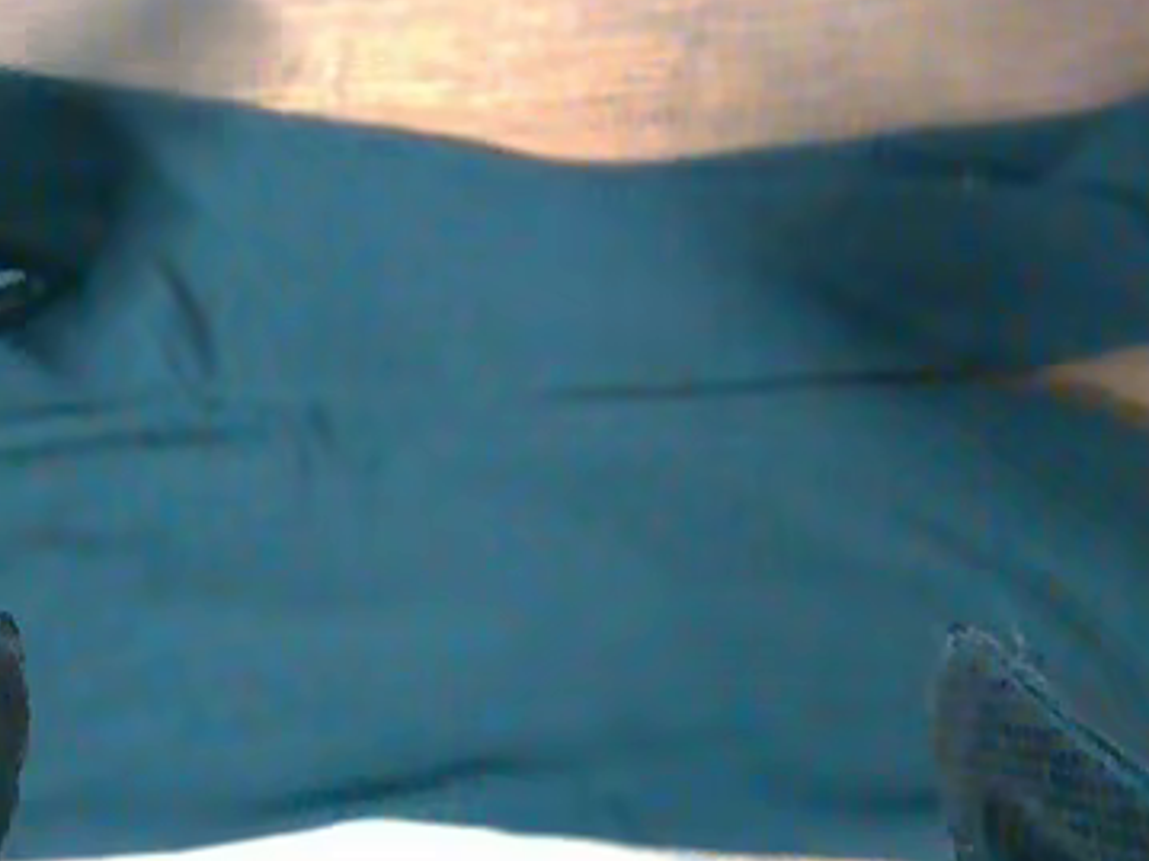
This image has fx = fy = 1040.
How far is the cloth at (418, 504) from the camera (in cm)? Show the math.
Actual span ≈ 23.5 cm
Opposite edges: (417, 817), (421, 138)
Span in pixels = sqrt((421 - 417)^2 + (817 - 138)^2) = 679 px
Distance from the camera = focal length * actual span / span in pixels = 1040 * 23.5 / 679 = 36.0 cm
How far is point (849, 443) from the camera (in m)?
0.326
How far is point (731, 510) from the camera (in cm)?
32.8
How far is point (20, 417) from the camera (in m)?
0.389
